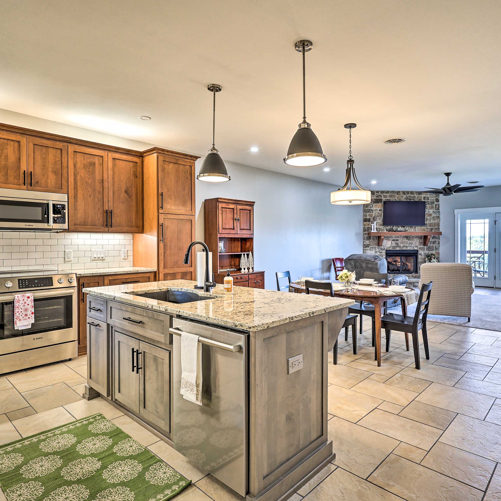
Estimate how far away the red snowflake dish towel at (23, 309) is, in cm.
358.4
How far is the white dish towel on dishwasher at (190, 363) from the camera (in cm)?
192.1
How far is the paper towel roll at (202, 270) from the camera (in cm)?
285.0
